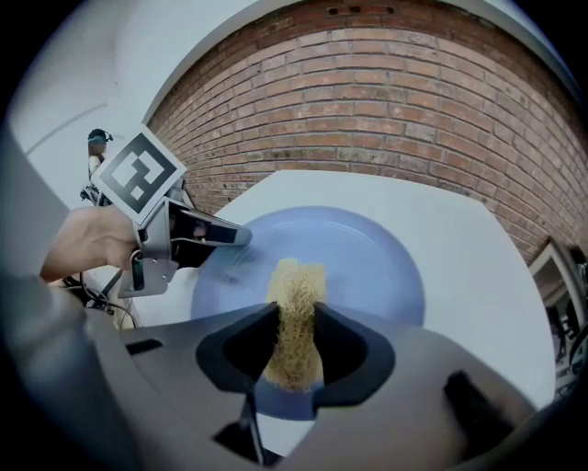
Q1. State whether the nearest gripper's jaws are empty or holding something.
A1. Holding something

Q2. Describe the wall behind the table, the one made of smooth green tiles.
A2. The wall behind the table is made of reddish-brown bricks, not smooth green tiles.

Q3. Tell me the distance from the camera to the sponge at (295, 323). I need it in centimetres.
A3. 10.0 cm.

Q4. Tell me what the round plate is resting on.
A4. The plate is on a white table.

